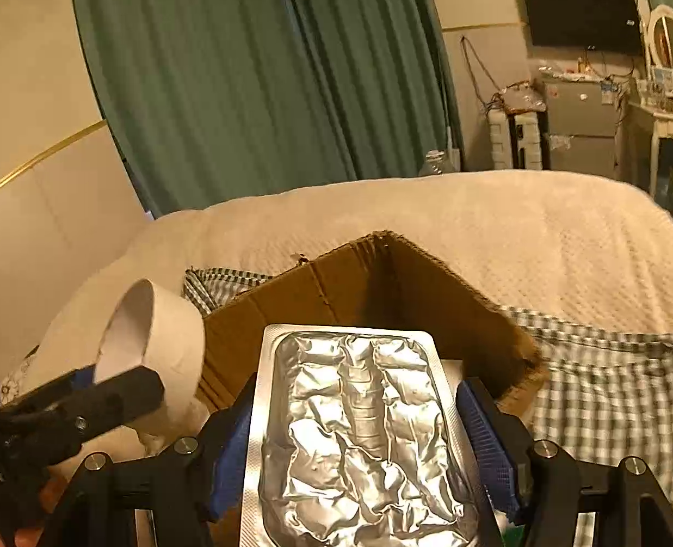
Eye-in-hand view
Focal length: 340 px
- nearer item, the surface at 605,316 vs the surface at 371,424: The surface at 371,424
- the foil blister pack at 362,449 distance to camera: 0.088 meters
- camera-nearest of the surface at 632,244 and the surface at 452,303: The surface at 452,303
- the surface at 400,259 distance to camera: 0.335 meters
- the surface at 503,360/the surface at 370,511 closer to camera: The surface at 370,511
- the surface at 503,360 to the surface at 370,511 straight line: 0.174 meters
